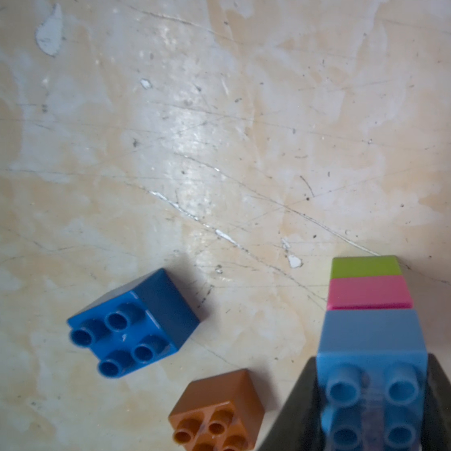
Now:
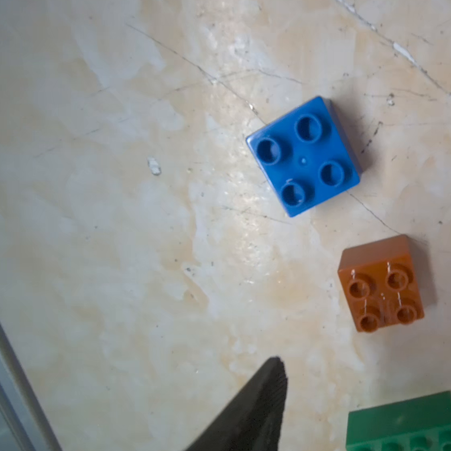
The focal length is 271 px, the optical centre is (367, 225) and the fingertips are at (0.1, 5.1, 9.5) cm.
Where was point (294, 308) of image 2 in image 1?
[147, 431]
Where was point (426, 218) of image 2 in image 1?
[263, 355]
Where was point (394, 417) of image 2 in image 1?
out of view
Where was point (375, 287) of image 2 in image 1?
[198, 434]
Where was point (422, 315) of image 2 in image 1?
[251, 447]
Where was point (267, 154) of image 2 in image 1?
[82, 339]
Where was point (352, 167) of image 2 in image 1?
[169, 338]
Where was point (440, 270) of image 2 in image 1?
[282, 394]
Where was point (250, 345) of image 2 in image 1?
out of view
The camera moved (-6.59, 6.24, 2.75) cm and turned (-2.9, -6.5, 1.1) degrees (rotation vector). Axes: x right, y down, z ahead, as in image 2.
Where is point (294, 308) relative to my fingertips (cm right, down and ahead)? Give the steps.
Same point in image 1: (147, 431)
Lens distortion: small, but non-square pixels can throw off triangulation
Estimated depth ≈ 14.6 cm
Right of the camera ≈ -4.0 cm
Down from the camera ≈ 4.2 cm
Offset = (right, down, depth) - fingertips = (-4.0, 4.2, 14.6) - (0.1, 5.1, 9.5) = (-4.1, -0.9, 5.1) cm
If I closed now, would that point be between the fingertips? no
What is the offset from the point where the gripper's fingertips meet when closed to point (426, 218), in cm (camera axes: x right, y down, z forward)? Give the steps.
Same point in image 1: (263, 355)
Lens distortion: small
Corrected for the turn = (263, 355) rotated by (2.9, 6.5, -1.1) degrees = (301, 336)
Shift in x = 301 - 426 = -125 px
Pixels from centre = 301 - 367 = -66 px
Depth = (focal length * move right - pixels from centre * move ahead) / shift = (271 * (-6.59) - (-66) * 2.75) / (-125) = (-1785.89 - (-181.5)) / (-125) = -1604.39 / (-125) = 12.8 cm
Right of the camera = (x - centre x) * depth / focal length = (426 - 367) * 12.8 / 271 = 2.8 cm
Down from the camera = (y - centre y) * depth / focal length = (218 - 225) * 12.8 / 271 = -0.3 cm
Offset = (right, down, depth) - fingertips = (2.8, -0.3, 12.8) - (0.1, 5.1, 9.5) = (2.7, -5.4, 3.3) cm
If I closed now, would that point be between the fingertips? no
